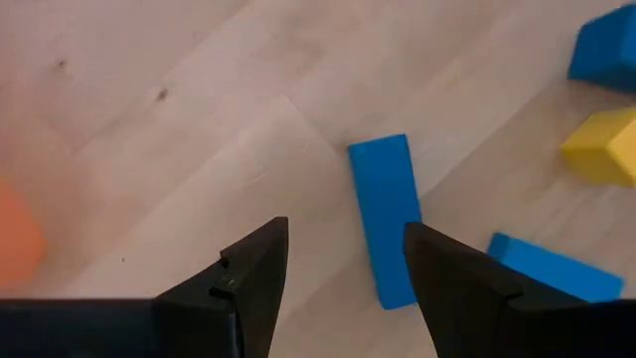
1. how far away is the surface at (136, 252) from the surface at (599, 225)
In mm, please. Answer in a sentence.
The distance separating the surface at (599, 225) and the surface at (136, 252) is roughly 262 millimetres.
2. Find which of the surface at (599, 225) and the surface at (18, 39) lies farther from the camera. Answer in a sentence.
Of the two, the surface at (599, 225) and the surface at (18, 39), the farther is the surface at (599, 225).
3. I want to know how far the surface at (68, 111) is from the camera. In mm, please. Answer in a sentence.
The surface at (68, 111) lies at roughly 161 millimetres from the camera.
